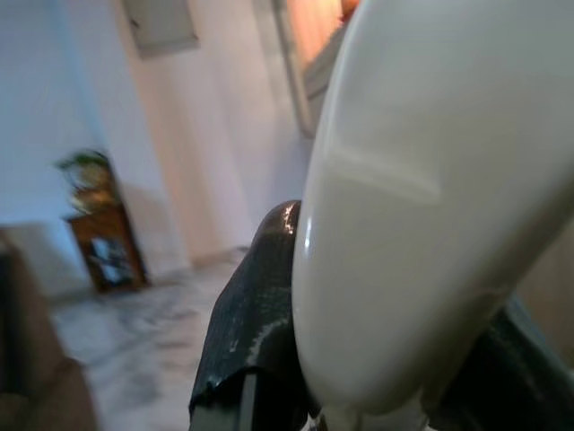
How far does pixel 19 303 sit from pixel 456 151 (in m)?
1.119

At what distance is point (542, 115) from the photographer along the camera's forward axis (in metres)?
0.047

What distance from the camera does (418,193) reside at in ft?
0.180

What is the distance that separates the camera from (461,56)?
0.166 ft

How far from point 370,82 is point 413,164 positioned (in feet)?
0.050

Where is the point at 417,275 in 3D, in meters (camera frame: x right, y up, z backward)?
(0.020, -0.010, -0.056)

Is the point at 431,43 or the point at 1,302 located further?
the point at 1,302

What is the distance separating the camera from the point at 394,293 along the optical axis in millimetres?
59

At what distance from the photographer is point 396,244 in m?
0.057

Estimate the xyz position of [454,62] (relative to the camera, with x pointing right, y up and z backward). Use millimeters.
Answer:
(23, 21, -51)

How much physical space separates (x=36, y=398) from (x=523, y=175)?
1143 mm

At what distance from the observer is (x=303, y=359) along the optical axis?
2.59 inches

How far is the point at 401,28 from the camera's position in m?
0.056

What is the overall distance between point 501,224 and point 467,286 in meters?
0.011

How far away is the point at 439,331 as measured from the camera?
0.059 meters

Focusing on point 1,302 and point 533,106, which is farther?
point 1,302

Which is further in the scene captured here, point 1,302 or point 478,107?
point 1,302

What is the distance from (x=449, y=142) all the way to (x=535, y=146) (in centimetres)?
1.0

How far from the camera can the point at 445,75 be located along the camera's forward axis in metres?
0.052

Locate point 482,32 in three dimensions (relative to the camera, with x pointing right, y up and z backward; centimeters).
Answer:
(2.6, 2.4, -5.0)
